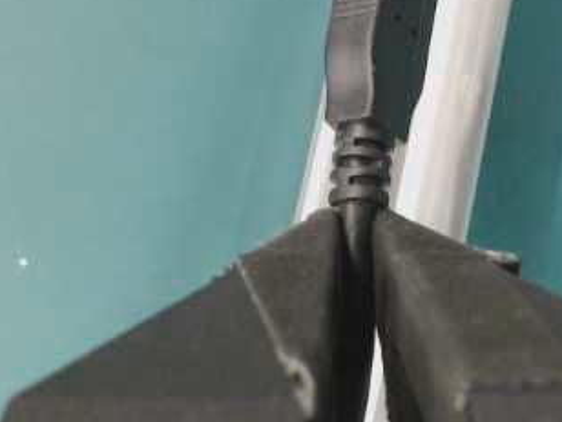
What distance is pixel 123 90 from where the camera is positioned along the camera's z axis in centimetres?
23.6

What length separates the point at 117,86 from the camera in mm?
236

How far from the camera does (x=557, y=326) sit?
94 millimetres

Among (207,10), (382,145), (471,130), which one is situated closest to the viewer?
(382,145)

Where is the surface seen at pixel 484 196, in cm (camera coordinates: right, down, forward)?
(4.1, -0.3, 23.5)

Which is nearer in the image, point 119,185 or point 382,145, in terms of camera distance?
point 382,145

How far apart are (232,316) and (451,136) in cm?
11.9

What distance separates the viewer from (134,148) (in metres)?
0.233

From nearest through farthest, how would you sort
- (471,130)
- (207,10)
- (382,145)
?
1. (382,145)
2. (471,130)
3. (207,10)

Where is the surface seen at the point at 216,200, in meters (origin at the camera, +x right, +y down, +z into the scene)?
(-0.013, -0.002, 0.232)

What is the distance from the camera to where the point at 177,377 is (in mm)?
82

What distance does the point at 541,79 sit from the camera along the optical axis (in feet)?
0.795

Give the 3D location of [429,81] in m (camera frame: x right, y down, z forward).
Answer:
(0.027, -0.024, 0.216)

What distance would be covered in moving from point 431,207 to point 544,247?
0.037m

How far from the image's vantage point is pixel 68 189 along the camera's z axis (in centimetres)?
23.1

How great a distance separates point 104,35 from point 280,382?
0.553ft

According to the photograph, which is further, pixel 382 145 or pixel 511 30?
pixel 511 30

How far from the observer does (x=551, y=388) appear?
8.0cm

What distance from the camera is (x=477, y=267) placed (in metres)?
0.115

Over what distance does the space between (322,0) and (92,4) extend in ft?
0.153

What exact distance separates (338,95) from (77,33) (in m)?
0.097
